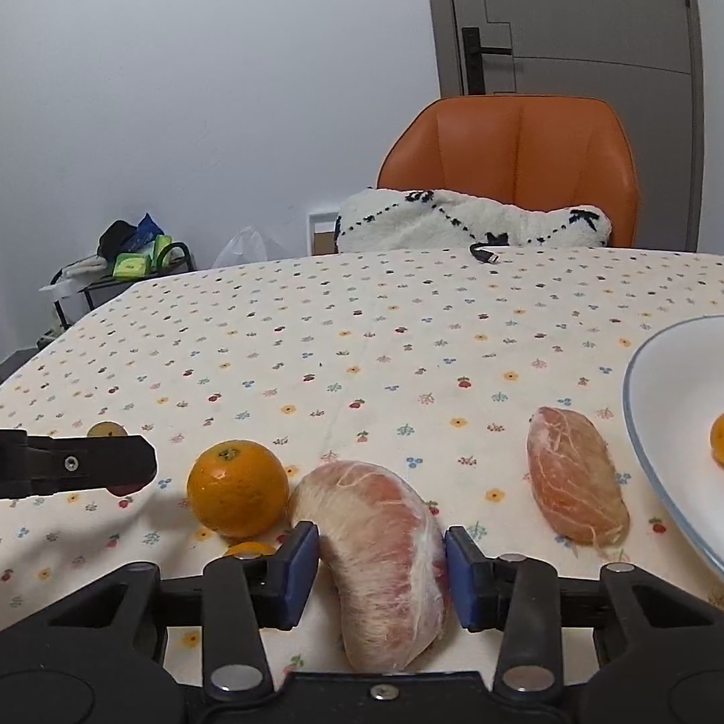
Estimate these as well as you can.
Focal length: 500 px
Query: Camera distance of the peeled pomelo segment near [382, 545]? I need it in millimeters.
Result: About 128 mm
Query: How much jaw opening does the peeled pomelo segment near [382, 545] require? I need it in millimeters.
Result: About 32 mm
